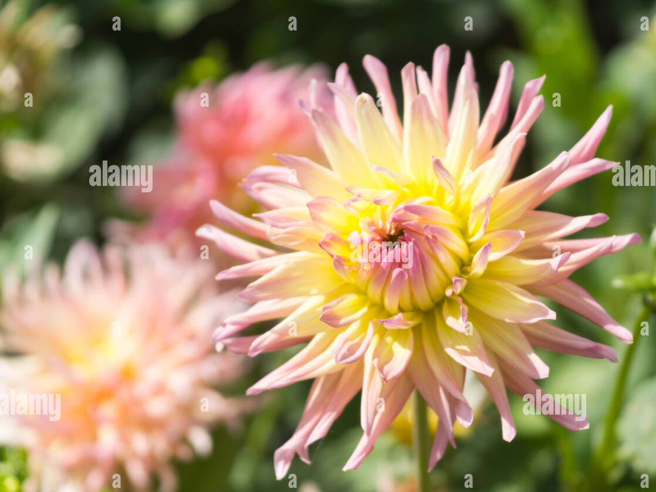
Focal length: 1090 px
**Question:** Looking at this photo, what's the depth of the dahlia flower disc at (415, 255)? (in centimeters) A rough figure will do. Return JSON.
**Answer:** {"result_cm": 34}

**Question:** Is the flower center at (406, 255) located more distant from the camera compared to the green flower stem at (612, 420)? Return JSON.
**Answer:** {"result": false}

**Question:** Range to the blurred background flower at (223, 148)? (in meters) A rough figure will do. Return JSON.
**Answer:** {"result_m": 0.52}

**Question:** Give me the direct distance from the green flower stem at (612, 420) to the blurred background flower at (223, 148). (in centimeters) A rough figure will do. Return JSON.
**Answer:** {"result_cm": 23}

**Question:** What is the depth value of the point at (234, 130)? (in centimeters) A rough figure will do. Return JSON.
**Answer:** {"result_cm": 52}

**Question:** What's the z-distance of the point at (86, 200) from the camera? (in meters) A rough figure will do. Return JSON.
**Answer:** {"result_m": 0.63}

